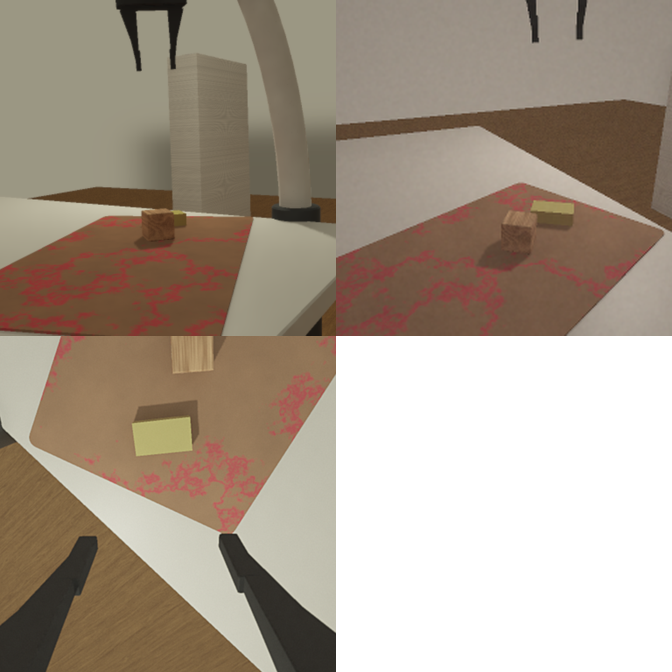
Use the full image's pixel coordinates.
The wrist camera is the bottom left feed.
(1) how far forward must the claw go to be level with the cube at <192, 354>
Report lengths in mm. A rough figure will do. Write numbers in words.
Solution: two hundred thirty-one millimetres
(2) How far are the gripper fingertips from the block at <162, 435> (mm)? A rough figure will do. Write numbers in words.
Solution: two hundred fifty-eight millimetres
(3) Is the cube at <192, 354> further left than the gripper is? True or false?
Solution: false
(4) Operator here: in the gripper camera, should I jog up or down to aim at the cube at <192, 354>?
Solution: up
